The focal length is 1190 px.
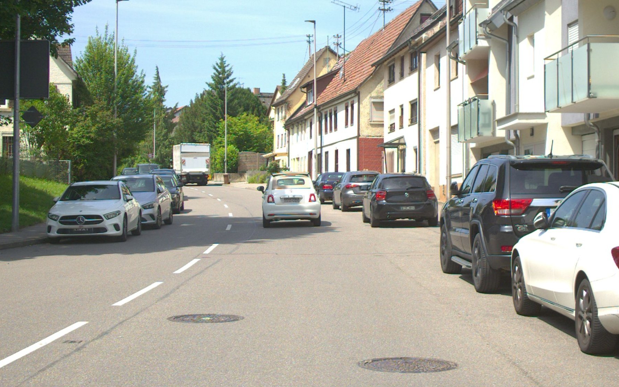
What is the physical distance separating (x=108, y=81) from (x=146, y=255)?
37.2 m

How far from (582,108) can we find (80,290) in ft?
43.4

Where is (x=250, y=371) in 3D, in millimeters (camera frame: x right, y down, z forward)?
(-461, 1382, 9294)

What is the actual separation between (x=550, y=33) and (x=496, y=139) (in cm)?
571

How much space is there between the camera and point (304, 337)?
11.4m

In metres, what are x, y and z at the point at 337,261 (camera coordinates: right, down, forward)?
(0.50, 1.21, 21.18)

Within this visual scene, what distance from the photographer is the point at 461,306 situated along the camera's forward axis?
14.2m

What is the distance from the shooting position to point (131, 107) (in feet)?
195

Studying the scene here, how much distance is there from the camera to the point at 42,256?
75.6 feet

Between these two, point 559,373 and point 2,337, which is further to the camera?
point 2,337

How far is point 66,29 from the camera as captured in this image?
36192 mm

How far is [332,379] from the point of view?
9056mm

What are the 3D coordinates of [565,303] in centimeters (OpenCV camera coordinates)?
(236, 101, 1097)

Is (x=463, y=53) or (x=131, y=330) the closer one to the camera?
(x=131, y=330)

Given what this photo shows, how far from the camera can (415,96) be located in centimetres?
5481

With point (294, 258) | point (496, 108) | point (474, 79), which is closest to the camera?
point (294, 258)

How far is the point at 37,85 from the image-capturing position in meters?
30.2

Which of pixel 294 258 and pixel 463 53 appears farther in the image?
pixel 463 53

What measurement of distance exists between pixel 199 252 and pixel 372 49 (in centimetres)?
5353

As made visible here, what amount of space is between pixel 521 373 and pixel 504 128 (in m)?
27.2

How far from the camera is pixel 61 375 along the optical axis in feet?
30.0

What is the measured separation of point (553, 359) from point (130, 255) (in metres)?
13.9

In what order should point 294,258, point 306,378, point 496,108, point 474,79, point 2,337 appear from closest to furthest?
point 306,378, point 2,337, point 294,258, point 496,108, point 474,79
